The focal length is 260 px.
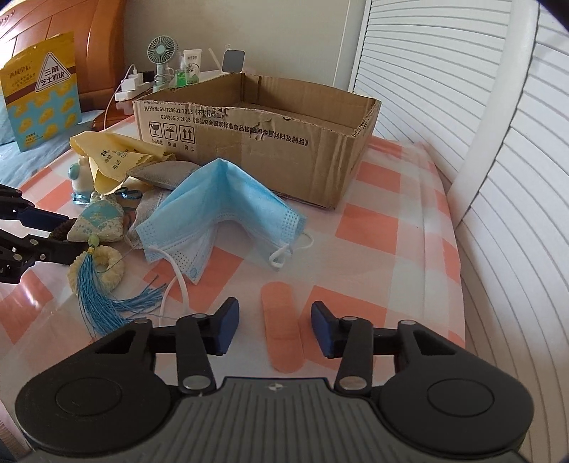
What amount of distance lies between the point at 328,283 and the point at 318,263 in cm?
2.0

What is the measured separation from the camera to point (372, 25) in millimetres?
615

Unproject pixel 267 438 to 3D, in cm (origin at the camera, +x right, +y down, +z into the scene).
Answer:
(-0.2, 3.7, 4.0)

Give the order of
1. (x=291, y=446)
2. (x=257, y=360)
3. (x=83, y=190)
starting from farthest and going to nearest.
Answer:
1. (x=83, y=190)
2. (x=257, y=360)
3. (x=291, y=446)

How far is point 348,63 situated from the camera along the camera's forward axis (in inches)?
31.94

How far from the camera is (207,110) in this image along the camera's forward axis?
0.223 metres

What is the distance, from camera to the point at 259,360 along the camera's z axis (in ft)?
0.471

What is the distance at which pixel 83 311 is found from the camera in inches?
5.77

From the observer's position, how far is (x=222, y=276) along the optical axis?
0.187 metres

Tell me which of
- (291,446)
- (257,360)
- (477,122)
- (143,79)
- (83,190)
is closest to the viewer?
(291,446)

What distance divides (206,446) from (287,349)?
116 mm

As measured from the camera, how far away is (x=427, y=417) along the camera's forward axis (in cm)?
4.0

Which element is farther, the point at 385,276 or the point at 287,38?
the point at 287,38

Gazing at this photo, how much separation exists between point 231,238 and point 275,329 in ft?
0.291

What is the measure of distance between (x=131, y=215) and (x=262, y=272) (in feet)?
0.447

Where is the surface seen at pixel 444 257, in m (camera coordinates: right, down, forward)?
(0.162, 0.013, 0.218)

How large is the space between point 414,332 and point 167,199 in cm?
15.8

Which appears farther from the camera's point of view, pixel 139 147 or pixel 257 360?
pixel 139 147

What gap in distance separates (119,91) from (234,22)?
1.576 feet

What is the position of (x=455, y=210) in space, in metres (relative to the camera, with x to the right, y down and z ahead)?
(0.254, -0.048, 0.310)

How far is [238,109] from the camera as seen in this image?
21.0cm

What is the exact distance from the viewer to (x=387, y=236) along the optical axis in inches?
9.06

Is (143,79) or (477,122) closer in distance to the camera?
(477,122)
